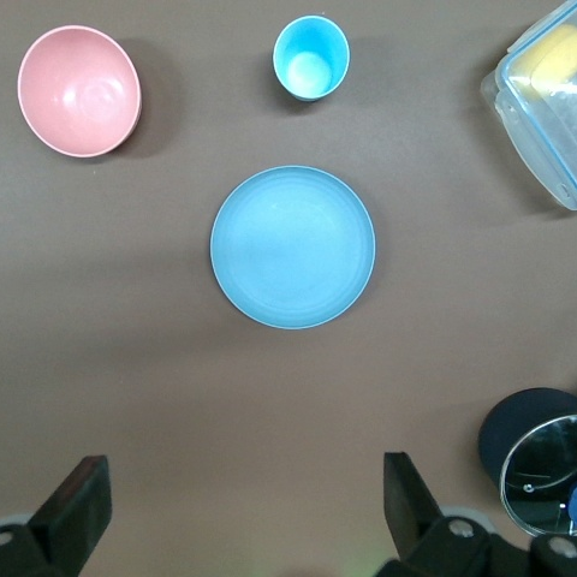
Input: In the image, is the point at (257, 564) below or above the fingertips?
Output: Below.
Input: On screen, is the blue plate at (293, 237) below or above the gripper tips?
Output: Above.
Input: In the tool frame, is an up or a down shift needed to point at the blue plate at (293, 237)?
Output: Up.
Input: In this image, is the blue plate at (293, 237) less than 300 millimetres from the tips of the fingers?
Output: No.
